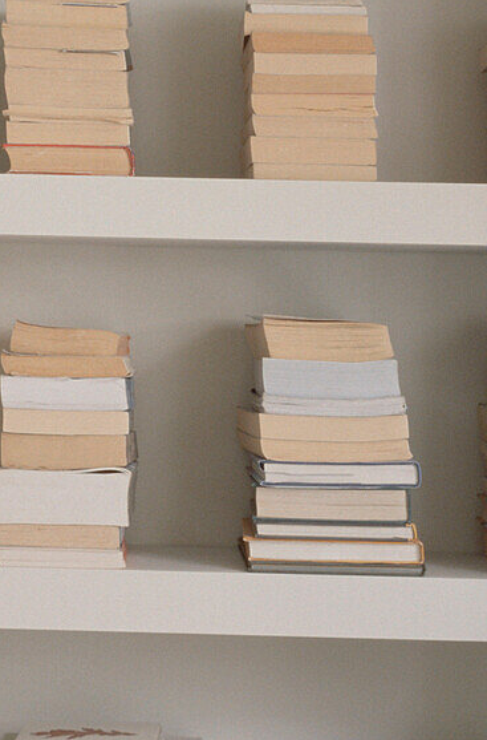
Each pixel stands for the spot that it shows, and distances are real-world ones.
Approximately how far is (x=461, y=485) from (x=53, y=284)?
64 cm

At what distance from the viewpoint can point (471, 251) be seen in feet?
6.16

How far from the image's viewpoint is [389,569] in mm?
1681

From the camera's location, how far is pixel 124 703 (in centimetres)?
189

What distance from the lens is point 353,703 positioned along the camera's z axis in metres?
1.91

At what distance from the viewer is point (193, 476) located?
188 centimetres

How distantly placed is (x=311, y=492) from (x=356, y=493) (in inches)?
2.2

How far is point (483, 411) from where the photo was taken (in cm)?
185

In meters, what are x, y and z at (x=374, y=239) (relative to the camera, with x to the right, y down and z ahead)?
(0.16, -0.16, 1.65)

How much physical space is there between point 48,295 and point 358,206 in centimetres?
48

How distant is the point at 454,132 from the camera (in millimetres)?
1894

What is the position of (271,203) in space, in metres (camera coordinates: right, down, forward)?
(0.04, -0.21, 1.64)

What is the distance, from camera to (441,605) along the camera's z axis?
65.8 inches

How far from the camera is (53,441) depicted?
165cm

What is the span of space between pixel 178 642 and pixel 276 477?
14.4 inches

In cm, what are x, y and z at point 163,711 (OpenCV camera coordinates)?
(-11, 47, 190)

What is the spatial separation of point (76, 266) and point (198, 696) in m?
0.63

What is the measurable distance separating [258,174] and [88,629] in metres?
0.60
